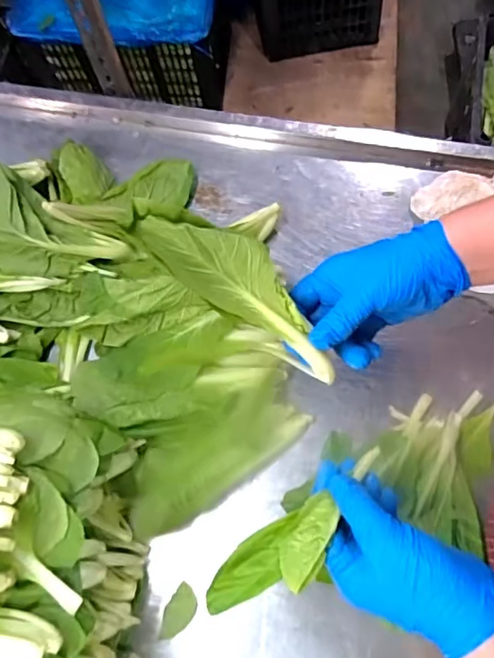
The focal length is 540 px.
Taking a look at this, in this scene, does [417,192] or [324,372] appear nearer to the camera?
[324,372]

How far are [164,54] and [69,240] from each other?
33.75 inches

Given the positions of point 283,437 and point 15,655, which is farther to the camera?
point 283,437

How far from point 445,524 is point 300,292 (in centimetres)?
24.8

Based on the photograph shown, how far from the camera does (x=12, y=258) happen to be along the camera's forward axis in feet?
1.788

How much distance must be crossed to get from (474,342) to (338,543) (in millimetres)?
270

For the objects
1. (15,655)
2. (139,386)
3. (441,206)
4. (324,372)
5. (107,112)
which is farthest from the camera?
(107,112)

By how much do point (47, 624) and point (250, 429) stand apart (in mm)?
221

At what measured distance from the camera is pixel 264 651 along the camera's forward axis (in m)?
0.481

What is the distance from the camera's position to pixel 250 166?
0.632 metres

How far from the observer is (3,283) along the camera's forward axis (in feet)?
1.785

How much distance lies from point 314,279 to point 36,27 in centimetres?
105.9

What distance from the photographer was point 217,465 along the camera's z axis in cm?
50.4

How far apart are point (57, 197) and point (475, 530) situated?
1.725 feet

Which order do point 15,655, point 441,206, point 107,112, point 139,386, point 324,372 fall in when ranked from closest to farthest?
1. point 15,655
2. point 324,372
3. point 139,386
4. point 441,206
5. point 107,112

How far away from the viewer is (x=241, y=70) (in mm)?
1413

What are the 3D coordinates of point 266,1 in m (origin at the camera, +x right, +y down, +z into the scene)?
(0.048, -0.787, 1.266)

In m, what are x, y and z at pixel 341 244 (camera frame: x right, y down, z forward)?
(0.106, -0.095, 0.597)

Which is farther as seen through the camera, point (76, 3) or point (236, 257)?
point (76, 3)

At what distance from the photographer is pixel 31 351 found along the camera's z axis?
1.826ft

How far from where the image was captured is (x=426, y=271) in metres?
0.392

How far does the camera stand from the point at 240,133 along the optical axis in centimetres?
63.6

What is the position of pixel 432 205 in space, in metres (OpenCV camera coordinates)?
(0.202, -0.134, 0.575)
